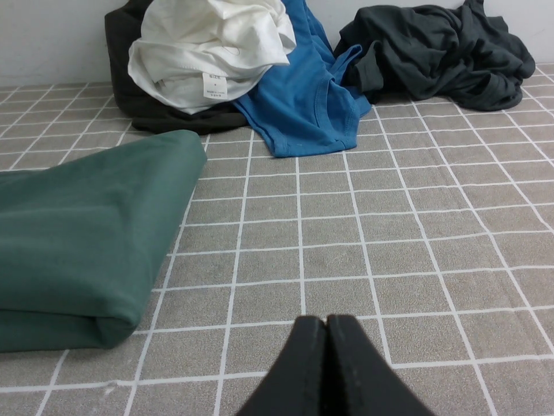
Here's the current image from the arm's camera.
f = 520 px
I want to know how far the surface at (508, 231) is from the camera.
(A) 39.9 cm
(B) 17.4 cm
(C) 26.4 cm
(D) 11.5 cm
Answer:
A
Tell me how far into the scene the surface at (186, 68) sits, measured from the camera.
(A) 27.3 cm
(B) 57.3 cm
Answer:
B
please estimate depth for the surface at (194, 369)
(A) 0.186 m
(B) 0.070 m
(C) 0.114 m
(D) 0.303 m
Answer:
D
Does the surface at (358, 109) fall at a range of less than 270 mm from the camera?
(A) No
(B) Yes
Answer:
A
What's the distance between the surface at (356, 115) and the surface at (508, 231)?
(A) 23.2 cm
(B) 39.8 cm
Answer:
A
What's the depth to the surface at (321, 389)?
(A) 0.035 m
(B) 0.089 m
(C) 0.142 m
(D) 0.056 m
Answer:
B
